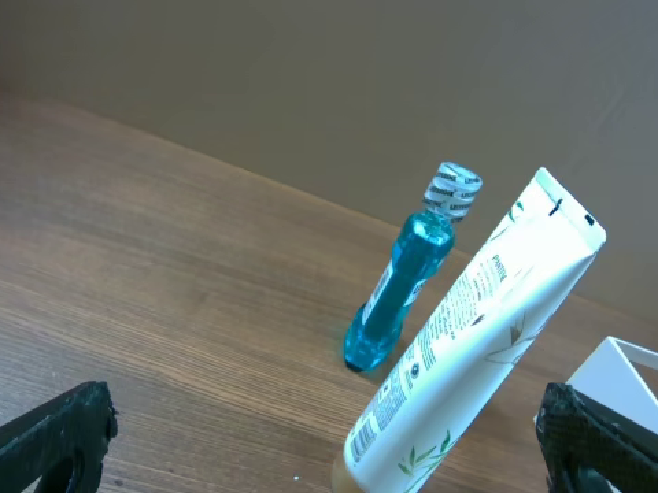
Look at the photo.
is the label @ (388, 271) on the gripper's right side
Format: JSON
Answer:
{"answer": true}
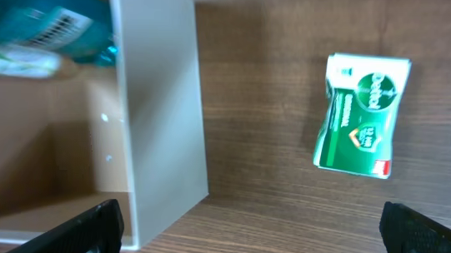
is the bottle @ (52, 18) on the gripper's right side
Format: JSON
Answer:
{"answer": false}
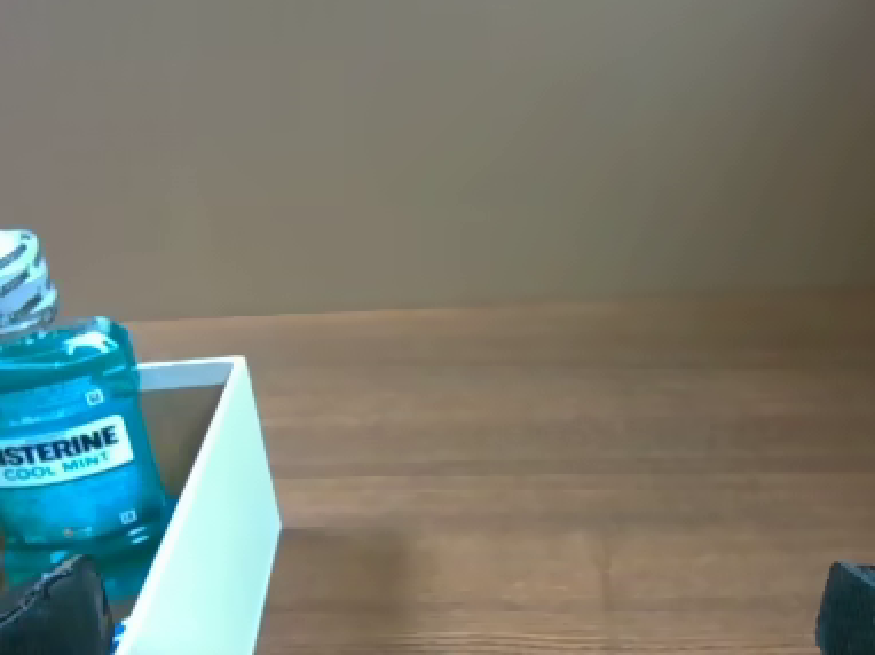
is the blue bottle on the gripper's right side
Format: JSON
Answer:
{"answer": false}
